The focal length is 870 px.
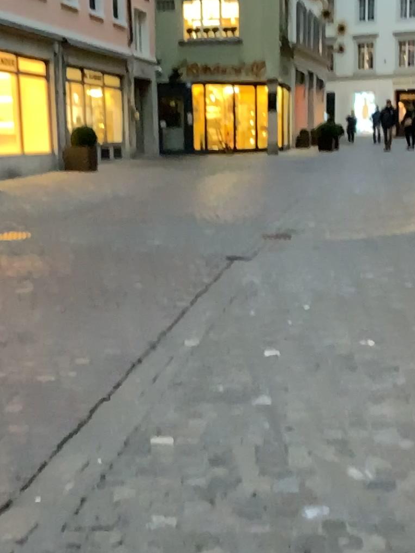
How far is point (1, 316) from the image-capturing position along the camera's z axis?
4860 millimetres

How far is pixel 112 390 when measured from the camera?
397 cm

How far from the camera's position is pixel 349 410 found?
143 inches

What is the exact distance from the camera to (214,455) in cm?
322

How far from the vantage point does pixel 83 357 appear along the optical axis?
172 inches

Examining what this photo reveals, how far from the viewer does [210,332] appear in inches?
185

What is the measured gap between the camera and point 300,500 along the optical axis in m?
2.82

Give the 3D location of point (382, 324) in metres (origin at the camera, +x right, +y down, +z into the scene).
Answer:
(0.94, 0.26, 4.69)

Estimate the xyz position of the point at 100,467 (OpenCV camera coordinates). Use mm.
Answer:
(-387, 690, 3145)

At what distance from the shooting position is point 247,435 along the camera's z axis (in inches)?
134

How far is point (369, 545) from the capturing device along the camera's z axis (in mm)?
2514
